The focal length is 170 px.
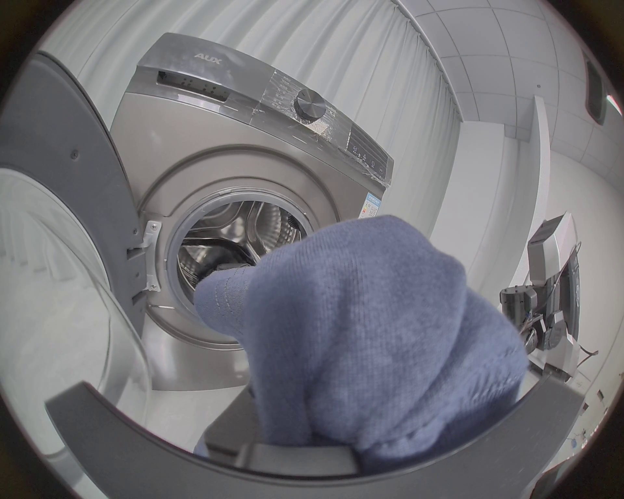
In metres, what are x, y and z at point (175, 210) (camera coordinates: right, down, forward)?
(-0.218, -0.062, 0.221)

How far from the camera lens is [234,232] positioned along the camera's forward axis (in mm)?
556

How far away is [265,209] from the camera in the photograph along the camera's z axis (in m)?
0.608

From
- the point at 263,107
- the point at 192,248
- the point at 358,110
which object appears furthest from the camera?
the point at 358,110

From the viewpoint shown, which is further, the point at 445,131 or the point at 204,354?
the point at 445,131

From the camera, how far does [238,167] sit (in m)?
0.250

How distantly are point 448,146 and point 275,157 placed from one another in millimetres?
2713

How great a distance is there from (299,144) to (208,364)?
564mm

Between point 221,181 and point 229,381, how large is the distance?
1.879 ft

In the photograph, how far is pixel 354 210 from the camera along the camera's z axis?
0.402 metres

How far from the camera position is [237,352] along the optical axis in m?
0.385

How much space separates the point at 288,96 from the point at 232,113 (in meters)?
0.099

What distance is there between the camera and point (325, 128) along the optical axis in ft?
0.913

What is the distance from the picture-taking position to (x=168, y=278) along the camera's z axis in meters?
0.246

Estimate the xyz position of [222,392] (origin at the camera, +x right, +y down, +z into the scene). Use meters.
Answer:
(-0.293, 0.477, 0.406)

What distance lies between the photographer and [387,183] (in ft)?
1.356

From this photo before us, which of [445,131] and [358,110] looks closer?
[358,110]
